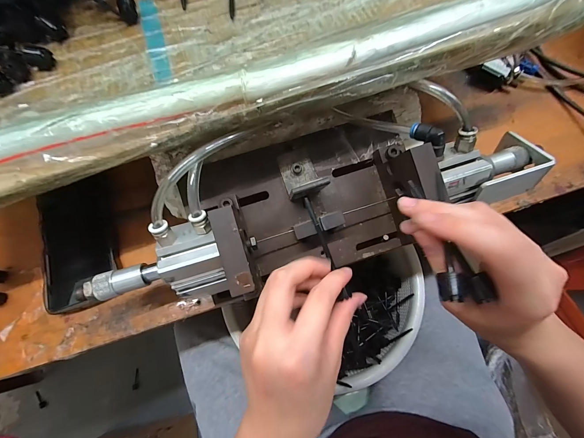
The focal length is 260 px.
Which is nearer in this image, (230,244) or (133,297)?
(230,244)

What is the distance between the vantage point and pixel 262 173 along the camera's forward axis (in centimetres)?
28.4

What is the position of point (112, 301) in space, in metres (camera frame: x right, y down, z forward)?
(-0.200, 0.093, 0.291)

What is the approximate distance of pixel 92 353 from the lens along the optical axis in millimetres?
904

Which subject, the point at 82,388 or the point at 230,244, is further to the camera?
the point at 82,388

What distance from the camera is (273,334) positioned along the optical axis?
0.523 feet

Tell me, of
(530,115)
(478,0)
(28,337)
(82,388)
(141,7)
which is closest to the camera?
(478,0)

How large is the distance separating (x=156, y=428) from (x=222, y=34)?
99.0 cm

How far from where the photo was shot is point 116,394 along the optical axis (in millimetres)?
889

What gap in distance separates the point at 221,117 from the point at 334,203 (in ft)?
0.468

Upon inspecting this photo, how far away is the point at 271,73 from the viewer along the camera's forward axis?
0.640 ft

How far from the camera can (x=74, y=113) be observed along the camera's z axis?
0.186 m

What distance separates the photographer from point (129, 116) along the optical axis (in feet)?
0.619

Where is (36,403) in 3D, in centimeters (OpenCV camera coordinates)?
(-85.8, 62.0, 87.3)

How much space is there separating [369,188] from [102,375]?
1.123 metres

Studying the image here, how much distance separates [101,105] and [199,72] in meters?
0.077

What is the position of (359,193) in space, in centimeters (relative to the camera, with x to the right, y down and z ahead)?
(7.3, -2.8, 27.9)

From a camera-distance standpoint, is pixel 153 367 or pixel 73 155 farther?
pixel 153 367

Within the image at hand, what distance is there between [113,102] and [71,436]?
120.0cm

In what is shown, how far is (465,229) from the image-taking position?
140 millimetres

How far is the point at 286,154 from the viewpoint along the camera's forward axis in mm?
276

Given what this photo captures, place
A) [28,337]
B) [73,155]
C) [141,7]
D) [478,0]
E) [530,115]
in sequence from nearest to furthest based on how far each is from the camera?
[73,155], [478,0], [141,7], [28,337], [530,115]

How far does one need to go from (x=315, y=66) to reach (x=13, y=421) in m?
1.390
